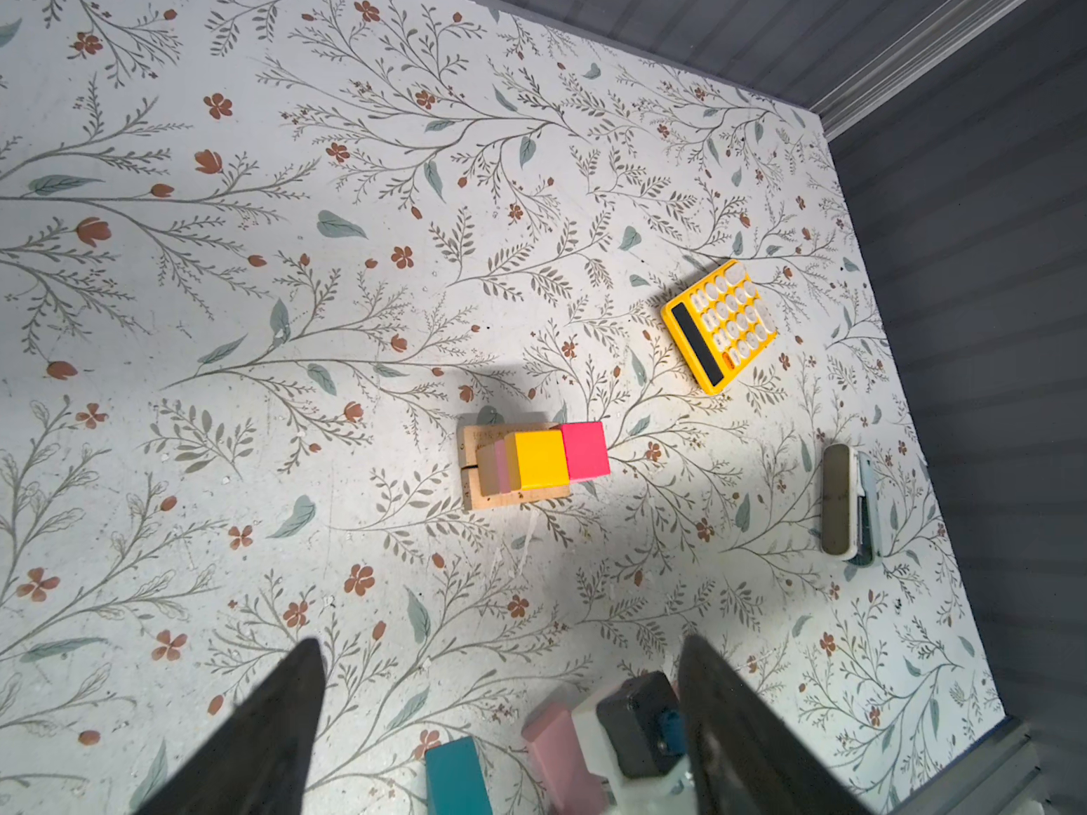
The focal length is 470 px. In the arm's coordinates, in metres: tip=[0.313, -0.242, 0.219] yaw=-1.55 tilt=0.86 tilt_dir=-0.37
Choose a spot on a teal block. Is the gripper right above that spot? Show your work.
Teal block: at (455, 778)
Where the gripper would land: (350, 595)
Gap right in the image ≈ 0.063 m
Gap up in the image ≈ -0.089 m
Image right, in the arm's axes = (cos(yaw), sin(yaw)) = (cos(-1.55), sin(-1.55)) = (0.021, -1.000)
Image up, in the arm's axes = (-sin(yaw), cos(yaw)) = (1.000, 0.021)
Move = gap right * image right + gap up * image up = 0.063 * (0.021, -1.000) + (-0.089) * (1.000, 0.021) = (-0.088, -0.065) m
New position = tip + move = (0.313, -0.242) + (-0.088, -0.065) = (0.225, -0.307) m
Distance to move = sqrt((-0.088)^2 + (-0.065)^2) = 0.109 m
Lined up (within 0.02 m)? 0.109 >= 0.02, so no
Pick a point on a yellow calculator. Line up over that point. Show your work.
Yellow calculator: at (721, 321)
Where the gripper would land: (350, 595)
Gap right in the image ≈ 0.312 m
Gap up in the image ≈ 0.214 m
Image right, in the arm's axes = (cos(yaw), sin(yaw)) = (cos(-1.55), sin(-1.55)) = (0.021, -1.000)
Image up, in the arm's axes = (-sin(yaw), cos(yaw)) = (1.000, 0.021)
Move = gap right * image right + gap up * image up = 0.312 * (0.021, -1.000) + 0.214 * (1.000, 0.021) = (0.221, -0.308) m
New position = tip + move = (0.313, -0.242) + (0.221, -0.308) = (0.534, -0.550) m
Distance to move = sqrt(0.221^2 + (-0.308)^2) = 0.379 m
Lined up already (within 0.02 m)? 0.379 >= 0.02, so no
